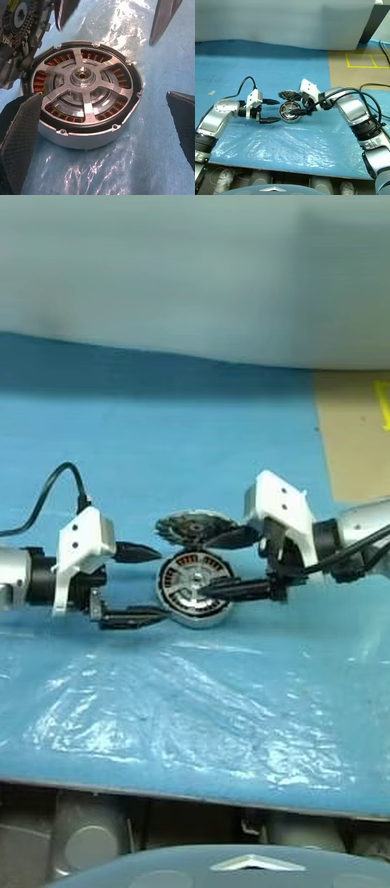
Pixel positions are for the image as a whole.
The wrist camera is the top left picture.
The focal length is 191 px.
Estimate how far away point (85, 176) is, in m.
0.129
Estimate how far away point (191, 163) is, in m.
0.077
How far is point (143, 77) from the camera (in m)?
0.191
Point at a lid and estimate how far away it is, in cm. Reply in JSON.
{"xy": [9, 22], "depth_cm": 10.5}
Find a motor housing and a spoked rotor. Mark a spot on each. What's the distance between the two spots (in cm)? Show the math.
Motor housing: pixel (85, 130), depth ~ 12.2 cm
Spoked rotor: pixel (82, 82), depth ~ 14.0 cm
Difference across the image ~ 3.1 cm
Depth difference = 14.0 - 12.2 = 1.8 cm
Distance = sqrt(difference across the image**2 + depth difference**2) = sqrt(3.1**2 + 1.8**2) = 3.6 cm
